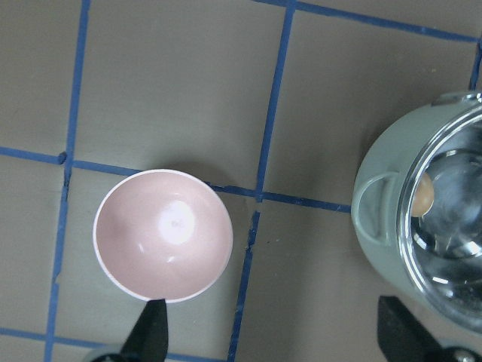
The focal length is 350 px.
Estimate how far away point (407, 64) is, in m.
0.431
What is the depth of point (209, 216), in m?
0.416
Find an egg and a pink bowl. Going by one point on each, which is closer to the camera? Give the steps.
Egg: at (422, 201), depth ≈ 37.4 cm
Pink bowl: at (163, 229), depth ≈ 43.4 cm
Compare the depths: 37.4 < 43.4
Closer to the camera: egg
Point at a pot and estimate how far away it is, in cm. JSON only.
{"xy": [427, 254], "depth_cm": 40.7}
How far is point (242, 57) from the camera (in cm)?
42.3
